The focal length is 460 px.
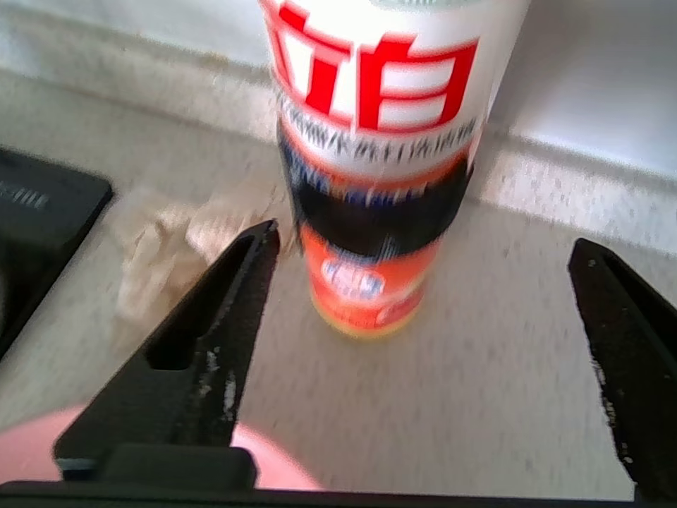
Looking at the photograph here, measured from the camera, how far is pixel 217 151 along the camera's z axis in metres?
0.26

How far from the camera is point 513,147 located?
0.23 metres

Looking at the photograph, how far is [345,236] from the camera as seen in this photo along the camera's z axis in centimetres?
13.9

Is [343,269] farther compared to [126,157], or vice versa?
[126,157]

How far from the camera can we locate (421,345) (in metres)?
0.21

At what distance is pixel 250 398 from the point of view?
19.9 centimetres

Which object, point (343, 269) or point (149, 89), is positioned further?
point (149, 89)

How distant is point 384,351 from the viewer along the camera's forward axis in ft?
0.68

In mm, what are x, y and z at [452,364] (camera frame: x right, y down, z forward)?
(52, 50, 205)

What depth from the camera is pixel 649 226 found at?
0.764 ft

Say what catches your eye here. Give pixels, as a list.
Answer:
- yellow-capped detergent bottle (372, 162)

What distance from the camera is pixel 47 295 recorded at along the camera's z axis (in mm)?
217

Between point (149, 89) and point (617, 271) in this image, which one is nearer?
point (617, 271)

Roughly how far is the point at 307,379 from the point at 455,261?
93 millimetres

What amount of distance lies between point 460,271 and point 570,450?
93mm

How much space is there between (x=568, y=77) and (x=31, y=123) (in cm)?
28.7

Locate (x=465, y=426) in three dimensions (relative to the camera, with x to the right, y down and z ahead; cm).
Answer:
(5.5, 7.4, 19.2)

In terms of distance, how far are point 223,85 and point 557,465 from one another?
0.823 feet
